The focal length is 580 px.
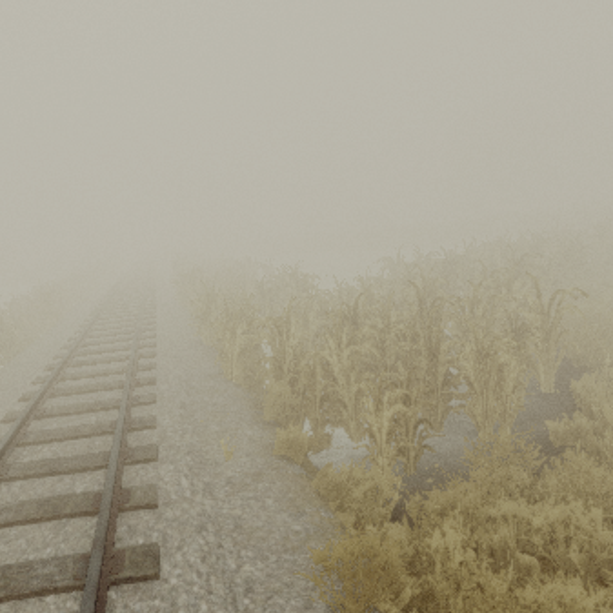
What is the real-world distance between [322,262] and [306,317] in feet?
114

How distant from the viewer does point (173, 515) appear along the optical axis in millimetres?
5376

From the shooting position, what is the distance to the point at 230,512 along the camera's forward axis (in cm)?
573

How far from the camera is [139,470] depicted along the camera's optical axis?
254 inches

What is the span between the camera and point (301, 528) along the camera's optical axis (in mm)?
5441

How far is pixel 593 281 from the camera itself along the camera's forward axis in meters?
19.6

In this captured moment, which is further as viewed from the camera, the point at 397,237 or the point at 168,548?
the point at 397,237

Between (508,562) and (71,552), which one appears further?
(508,562)

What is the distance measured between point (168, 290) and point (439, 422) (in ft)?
71.7

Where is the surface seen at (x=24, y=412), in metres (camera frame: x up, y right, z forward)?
(-1.63, -4.33, 8.20)

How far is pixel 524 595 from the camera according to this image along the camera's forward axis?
14.5 feet

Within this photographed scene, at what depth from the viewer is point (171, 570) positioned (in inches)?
176

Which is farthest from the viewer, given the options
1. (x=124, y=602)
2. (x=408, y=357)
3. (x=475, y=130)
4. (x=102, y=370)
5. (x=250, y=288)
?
(x=475, y=130)

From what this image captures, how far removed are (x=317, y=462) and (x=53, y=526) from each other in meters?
4.01

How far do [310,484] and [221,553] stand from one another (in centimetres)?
198

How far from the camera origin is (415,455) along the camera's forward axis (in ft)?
25.0

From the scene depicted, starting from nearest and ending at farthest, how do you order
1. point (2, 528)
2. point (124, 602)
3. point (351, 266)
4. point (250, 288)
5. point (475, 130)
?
point (124, 602) → point (2, 528) → point (250, 288) → point (351, 266) → point (475, 130)

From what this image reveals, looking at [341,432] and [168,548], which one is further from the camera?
[341,432]
